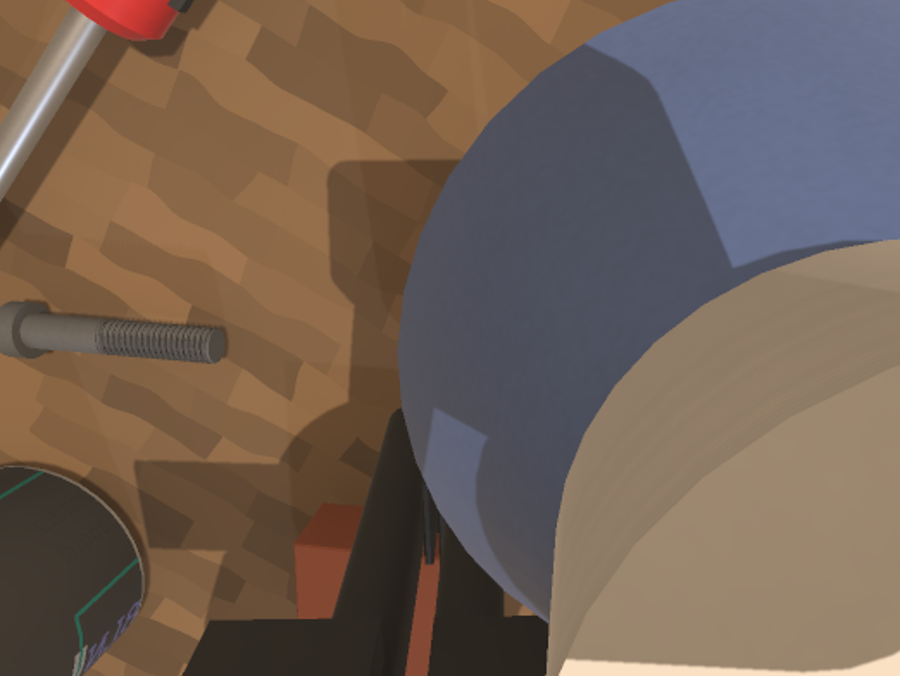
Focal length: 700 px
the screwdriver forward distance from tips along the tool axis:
0.4 inches
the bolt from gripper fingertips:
3.1 inches
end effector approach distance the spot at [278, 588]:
0.6 inches
